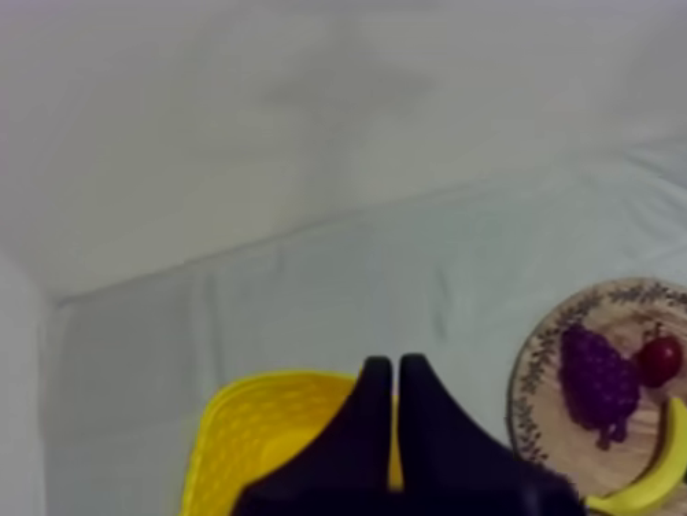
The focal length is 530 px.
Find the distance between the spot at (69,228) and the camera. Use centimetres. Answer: About 61.9 cm from the camera.
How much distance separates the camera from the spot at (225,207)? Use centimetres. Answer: Its depth is about 66.2 cm.
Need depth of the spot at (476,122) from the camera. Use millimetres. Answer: The camera is 648 mm from the spot at (476,122).
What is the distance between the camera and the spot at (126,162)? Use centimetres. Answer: I'd estimate 57.4 cm.
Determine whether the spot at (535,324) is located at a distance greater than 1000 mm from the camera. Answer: no
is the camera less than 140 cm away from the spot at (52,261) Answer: yes
